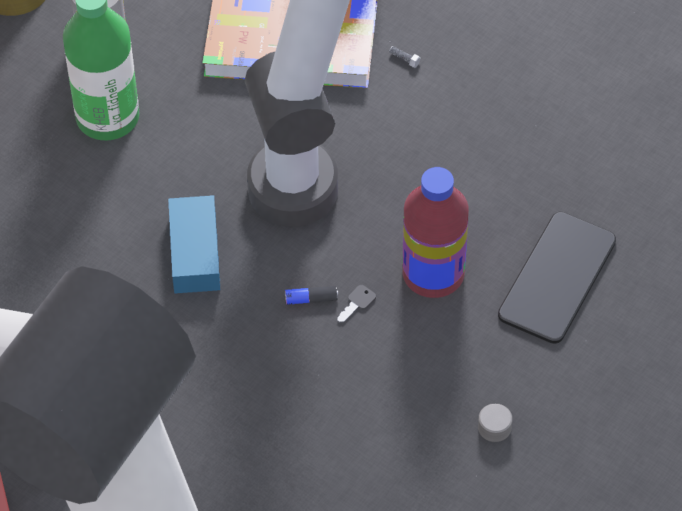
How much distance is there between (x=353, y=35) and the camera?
260.4 cm

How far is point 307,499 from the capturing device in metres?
2.332

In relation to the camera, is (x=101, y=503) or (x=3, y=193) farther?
(x=3, y=193)

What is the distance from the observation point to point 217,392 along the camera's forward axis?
7.863 ft

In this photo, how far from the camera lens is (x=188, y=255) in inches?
96.32

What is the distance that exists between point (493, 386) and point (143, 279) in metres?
0.361

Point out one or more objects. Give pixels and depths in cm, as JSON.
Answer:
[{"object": "battery", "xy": [311, 294], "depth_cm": 244.1}, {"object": "bottle", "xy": [435, 235], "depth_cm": 236.3}]

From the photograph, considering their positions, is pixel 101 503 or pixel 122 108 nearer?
pixel 101 503

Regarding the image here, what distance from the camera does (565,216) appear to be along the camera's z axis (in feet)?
8.188

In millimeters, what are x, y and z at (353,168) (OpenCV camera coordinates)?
(13, -88, 2540)

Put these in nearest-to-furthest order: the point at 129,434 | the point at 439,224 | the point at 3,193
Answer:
the point at 129,434, the point at 439,224, the point at 3,193

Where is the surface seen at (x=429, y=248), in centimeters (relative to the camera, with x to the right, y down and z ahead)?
(8.4, -0.6, 238.2)

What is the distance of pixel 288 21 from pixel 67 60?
29.0 centimetres

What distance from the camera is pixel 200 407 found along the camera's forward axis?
2387mm

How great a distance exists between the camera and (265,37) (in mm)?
2604

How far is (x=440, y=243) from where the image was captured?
2374mm

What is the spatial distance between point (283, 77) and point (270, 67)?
47 millimetres

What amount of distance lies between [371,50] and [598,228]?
12.64 inches
